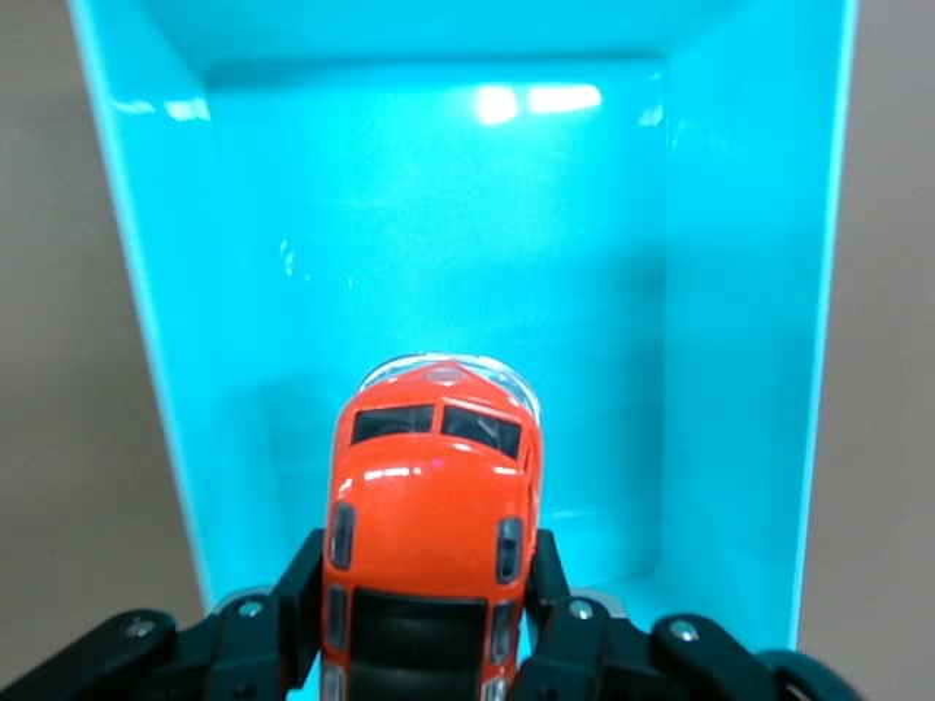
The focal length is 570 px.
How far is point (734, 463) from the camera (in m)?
0.269
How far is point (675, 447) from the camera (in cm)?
31.7
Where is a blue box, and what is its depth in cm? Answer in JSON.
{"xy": [582, 193], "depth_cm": 28.9}
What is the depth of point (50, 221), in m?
0.244
